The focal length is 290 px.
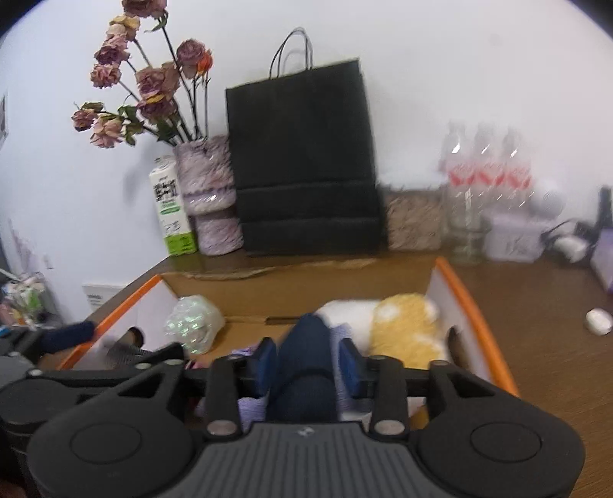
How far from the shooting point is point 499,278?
0.348 metres

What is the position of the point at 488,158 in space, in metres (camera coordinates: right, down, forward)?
(0.337, -0.221, 0.417)

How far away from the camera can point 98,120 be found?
1.249 feet

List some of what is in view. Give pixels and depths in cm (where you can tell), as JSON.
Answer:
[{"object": "milk carton", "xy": [171, 207], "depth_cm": 57.7}, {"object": "black paper bag", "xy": [303, 161], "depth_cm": 45.0}, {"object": "navy pouch", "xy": [307, 368]}, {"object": "shiny crumpled ball", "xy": [194, 322], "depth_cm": 27.5}]

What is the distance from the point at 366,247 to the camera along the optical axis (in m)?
0.479

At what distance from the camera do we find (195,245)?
2.059 ft

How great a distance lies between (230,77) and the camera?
0.497 meters

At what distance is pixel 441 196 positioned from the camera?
0.418 meters

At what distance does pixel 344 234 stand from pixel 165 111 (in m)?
0.392

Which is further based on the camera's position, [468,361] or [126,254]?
[126,254]

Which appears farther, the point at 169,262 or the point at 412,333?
the point at 169,262

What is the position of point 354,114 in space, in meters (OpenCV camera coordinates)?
(0.074, -0.251, 0.385)

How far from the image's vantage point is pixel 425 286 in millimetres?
283

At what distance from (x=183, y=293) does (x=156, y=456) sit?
325 mm

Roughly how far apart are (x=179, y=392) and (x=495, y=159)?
57.6 centimetres

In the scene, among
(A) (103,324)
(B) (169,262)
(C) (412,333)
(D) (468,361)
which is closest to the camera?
(D) (468,361)

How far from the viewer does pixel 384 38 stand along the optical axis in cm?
38.7

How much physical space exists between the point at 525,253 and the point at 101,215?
1.181 m
